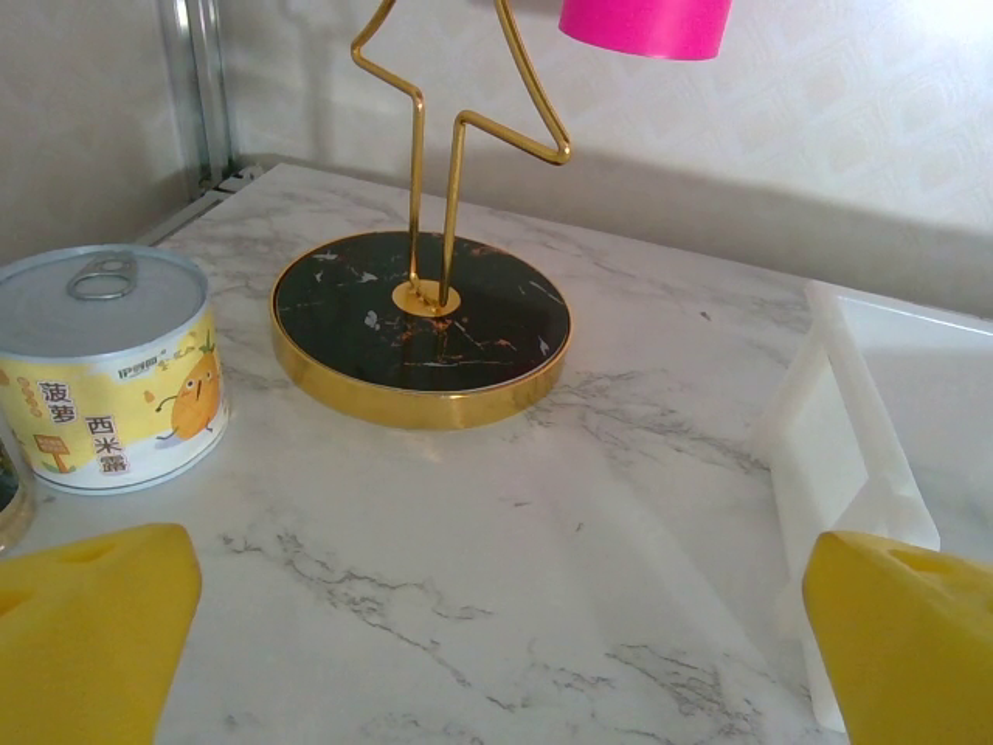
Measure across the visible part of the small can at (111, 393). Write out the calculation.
True size ≈ 9.5 cm
Edges: (88, 247), (127, 489)
Size in pixels = √((127 - 88)² + (489 - 247)²) = 245 px
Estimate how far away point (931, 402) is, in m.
0.273
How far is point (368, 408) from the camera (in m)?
0.265
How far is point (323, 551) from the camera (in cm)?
21.6
